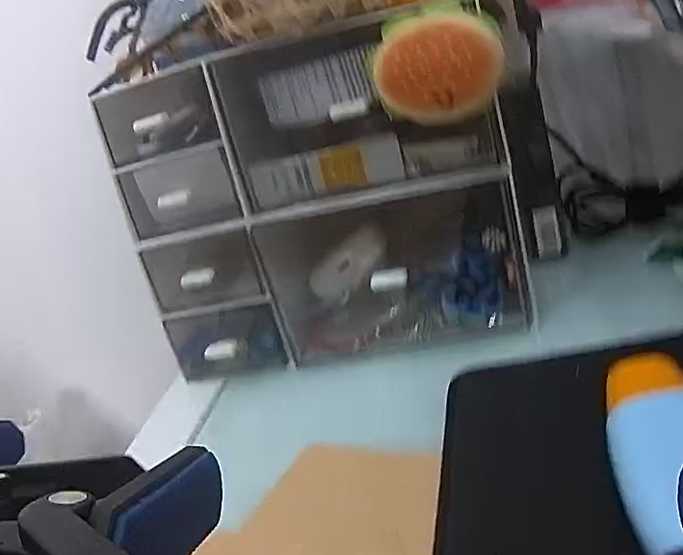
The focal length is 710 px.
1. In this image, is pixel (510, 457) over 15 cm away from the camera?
yes
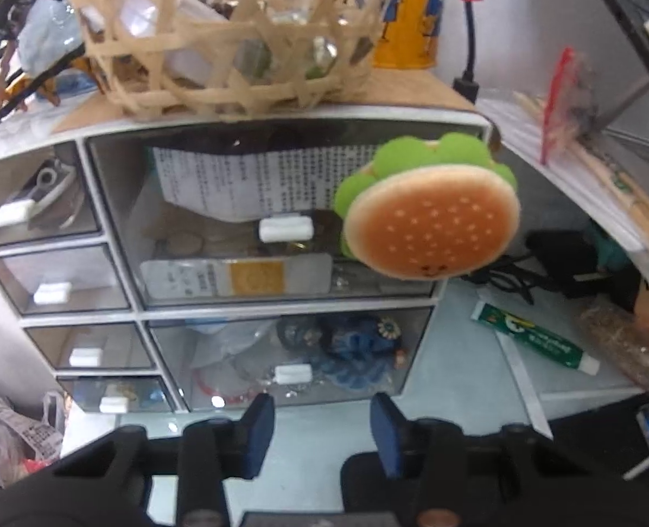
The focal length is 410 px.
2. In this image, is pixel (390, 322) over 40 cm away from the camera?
no
